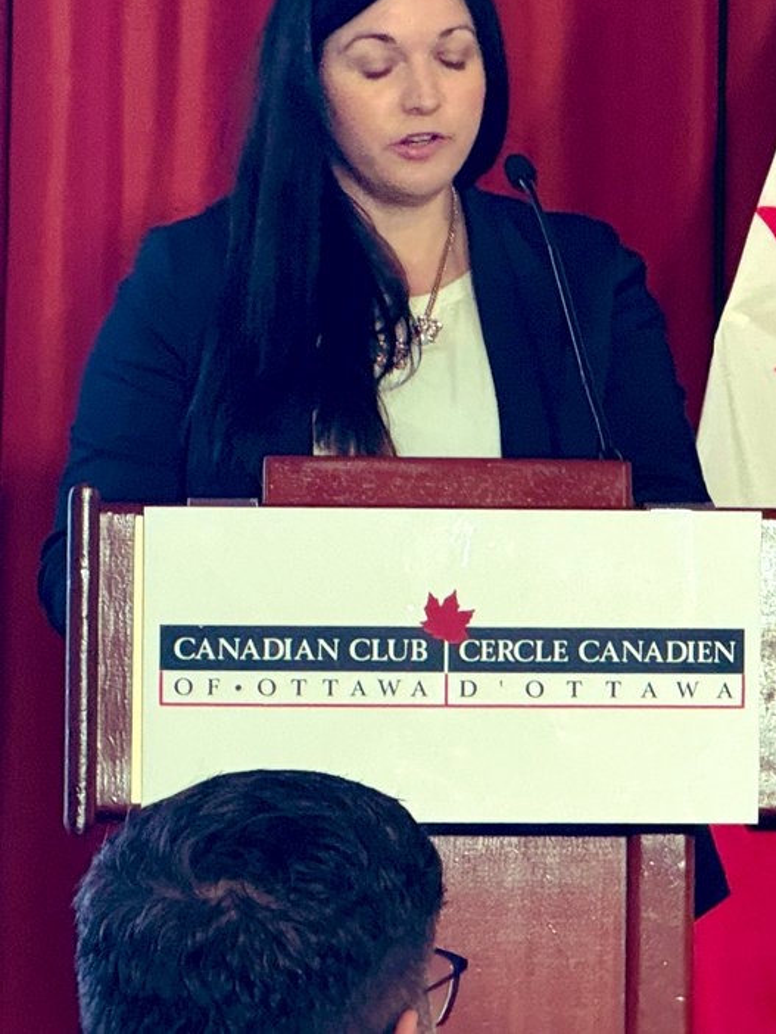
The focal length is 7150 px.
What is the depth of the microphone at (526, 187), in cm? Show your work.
Edges: (513, 153), (616, 461)
Actual size across the view: about 26.8 cm
Size in the image = sqrt((616 - 513)^2 + (461 - 153)^2) = 325 px
Depth = focal length * actual size / size in the image = 7150 * 26.8 / 325 = 589.6 cm
